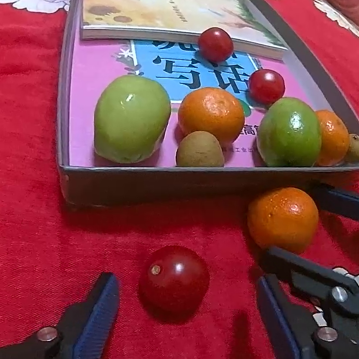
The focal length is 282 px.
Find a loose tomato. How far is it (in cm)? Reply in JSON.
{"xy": [174, 278], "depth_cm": 11.8}
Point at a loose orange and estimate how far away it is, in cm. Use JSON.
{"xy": [283, 219], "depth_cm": 14.2}
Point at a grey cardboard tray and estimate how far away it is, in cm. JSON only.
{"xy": [197, 184], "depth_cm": 13.9}
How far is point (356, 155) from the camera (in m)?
0.189
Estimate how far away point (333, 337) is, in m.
0.072
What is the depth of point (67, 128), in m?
0.141
